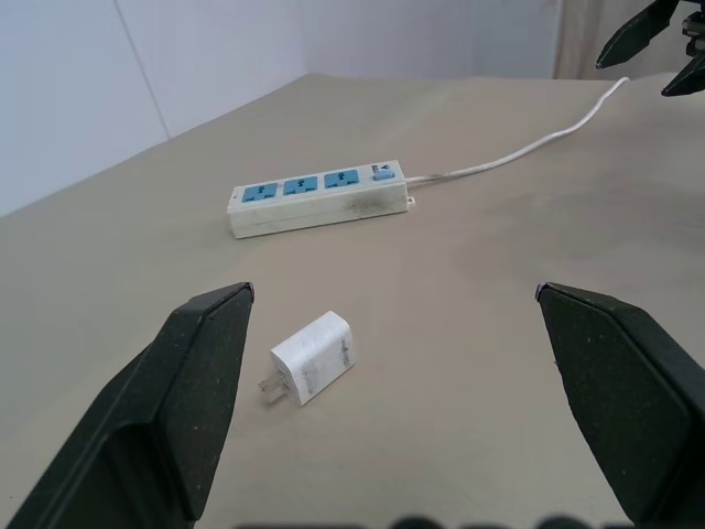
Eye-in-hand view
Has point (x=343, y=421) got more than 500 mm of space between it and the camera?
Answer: no
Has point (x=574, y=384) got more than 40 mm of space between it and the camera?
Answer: yes
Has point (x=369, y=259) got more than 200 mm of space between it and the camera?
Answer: yes
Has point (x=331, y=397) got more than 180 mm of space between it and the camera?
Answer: yes
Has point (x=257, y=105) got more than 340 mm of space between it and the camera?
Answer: yes
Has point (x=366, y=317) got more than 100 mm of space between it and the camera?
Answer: yes
